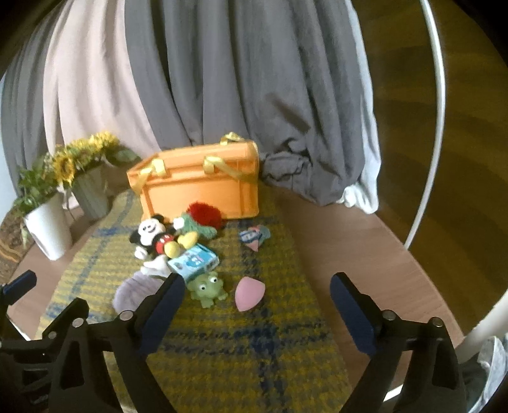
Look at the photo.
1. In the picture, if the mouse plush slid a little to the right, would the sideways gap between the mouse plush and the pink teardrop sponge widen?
No
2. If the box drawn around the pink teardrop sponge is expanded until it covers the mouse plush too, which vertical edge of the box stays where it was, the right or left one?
Right
